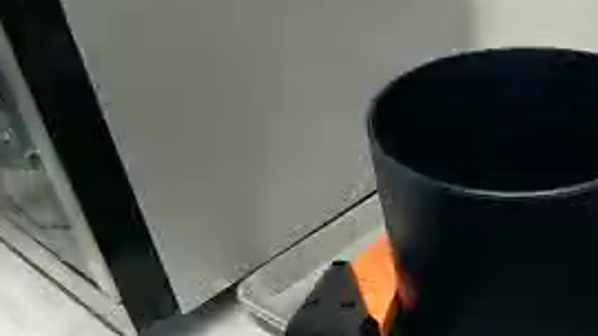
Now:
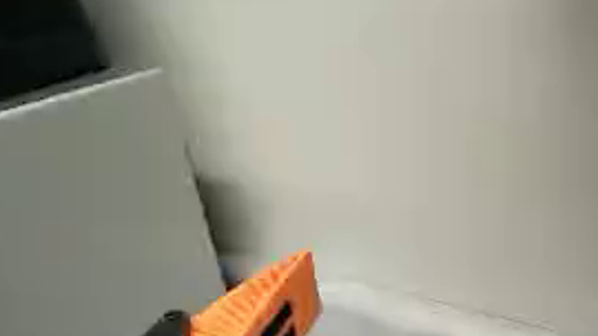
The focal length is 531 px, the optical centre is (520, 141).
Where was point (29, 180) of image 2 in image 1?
out of view
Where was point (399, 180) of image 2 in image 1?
out of view
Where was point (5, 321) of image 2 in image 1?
[349, 25]
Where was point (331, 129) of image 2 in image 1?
out of view
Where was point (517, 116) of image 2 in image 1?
out of view
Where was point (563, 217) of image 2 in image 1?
out of view
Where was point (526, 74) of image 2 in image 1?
out of view
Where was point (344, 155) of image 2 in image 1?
out of view
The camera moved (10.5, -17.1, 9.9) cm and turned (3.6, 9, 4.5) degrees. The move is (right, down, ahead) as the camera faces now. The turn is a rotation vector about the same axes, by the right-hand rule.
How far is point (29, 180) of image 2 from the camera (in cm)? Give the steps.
In image 1: out of view, so can't triangulate
Estimated depth ≈ 32.9 cm
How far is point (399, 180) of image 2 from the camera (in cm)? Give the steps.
In image 1: out of view, so can't triangulate
Estimated depth ≈ 44.8 cm
